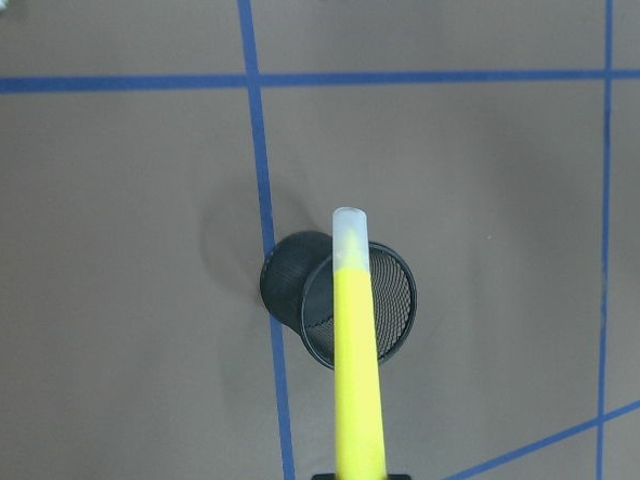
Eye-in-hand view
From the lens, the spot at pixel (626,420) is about 0.63 meters away.
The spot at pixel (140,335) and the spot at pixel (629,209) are 0.55 meters apart.
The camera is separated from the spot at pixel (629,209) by 0.58 meters.
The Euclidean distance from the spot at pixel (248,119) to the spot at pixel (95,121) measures 0.11 meters.
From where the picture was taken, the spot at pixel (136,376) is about 0.39 meters away.
